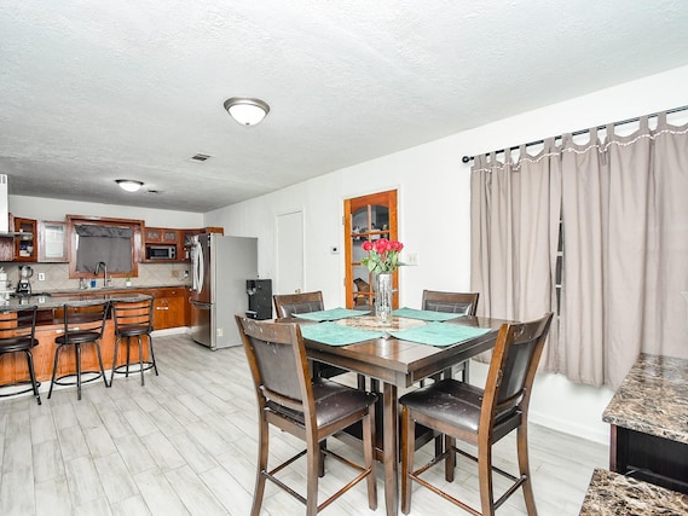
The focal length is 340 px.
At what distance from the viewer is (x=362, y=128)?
9.94 ft

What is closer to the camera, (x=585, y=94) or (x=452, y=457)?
(x=452, y=457)

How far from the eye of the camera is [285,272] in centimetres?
520

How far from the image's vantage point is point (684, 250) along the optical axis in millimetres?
2035

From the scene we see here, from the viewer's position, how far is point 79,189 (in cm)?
501

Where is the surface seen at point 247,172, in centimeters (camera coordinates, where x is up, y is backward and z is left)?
(108, -431, 121)

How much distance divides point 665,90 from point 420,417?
250 cm

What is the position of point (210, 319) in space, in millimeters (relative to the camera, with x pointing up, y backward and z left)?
(-915, -5110, 1977)

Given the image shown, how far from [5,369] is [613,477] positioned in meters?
4.65

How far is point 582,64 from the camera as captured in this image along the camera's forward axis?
208 centimetres

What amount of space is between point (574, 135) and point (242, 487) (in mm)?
3165

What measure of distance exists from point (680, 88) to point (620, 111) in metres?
0.29

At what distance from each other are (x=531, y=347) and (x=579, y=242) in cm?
134

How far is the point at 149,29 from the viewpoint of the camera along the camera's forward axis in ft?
5.54

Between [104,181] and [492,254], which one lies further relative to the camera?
[104,181]

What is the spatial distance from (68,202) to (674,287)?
7703 millimetres

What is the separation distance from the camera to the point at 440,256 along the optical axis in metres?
3.28

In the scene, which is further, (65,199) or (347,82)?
(65,199)

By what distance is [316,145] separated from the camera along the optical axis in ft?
11.2

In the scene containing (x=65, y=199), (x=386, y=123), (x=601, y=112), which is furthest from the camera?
(x=65, y=199)

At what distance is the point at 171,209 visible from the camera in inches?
271

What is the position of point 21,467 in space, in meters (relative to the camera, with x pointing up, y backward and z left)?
(-1.32, -2.17, 2.04)

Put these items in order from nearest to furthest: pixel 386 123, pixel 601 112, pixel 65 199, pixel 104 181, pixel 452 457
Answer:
pixel 452 457 → pixel 601 112 → pixel 386 123 → pixel 104 181 → pixel 65 199
